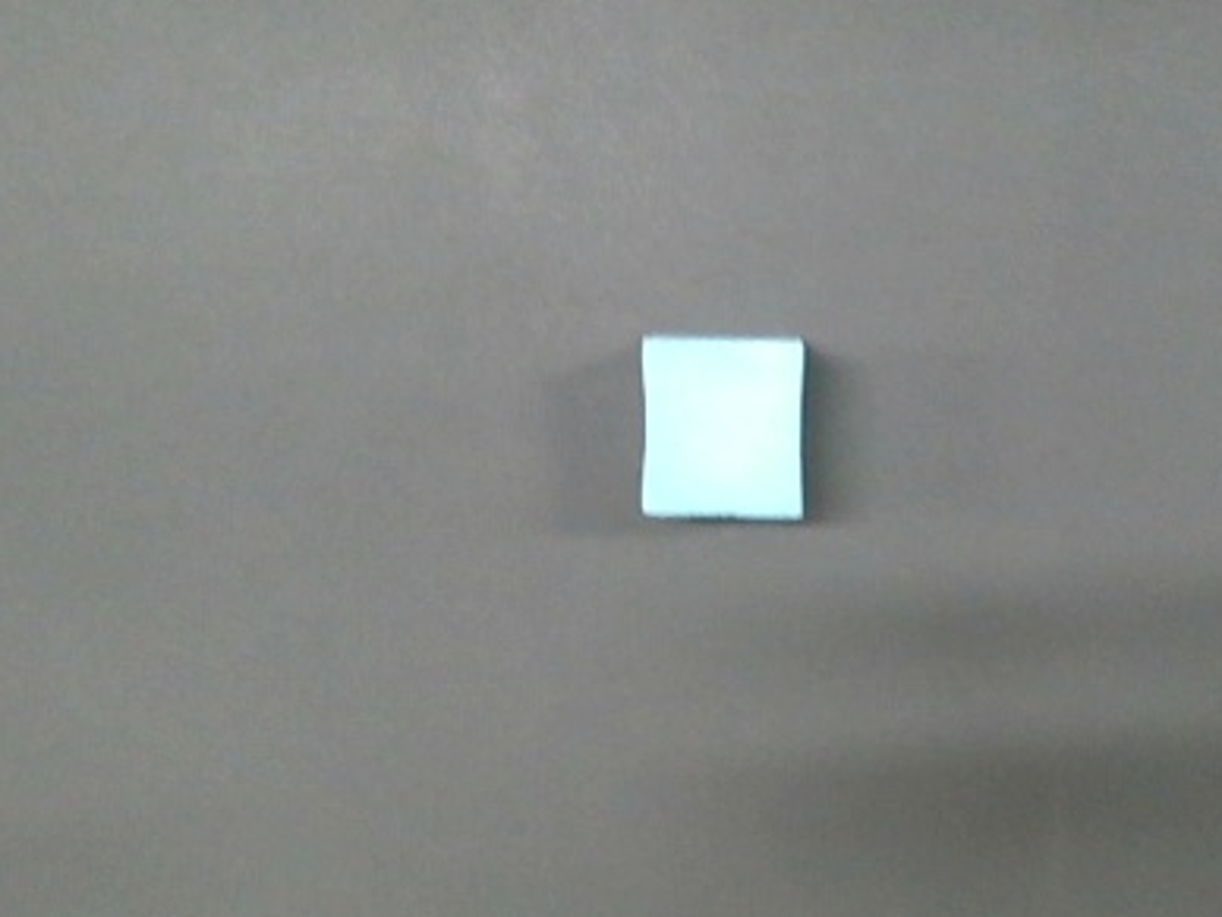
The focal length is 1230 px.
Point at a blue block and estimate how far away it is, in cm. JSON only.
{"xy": [722, 426], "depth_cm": 44.6}
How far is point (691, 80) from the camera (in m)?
0.465
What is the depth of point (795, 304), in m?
0.481
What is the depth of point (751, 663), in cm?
51.1
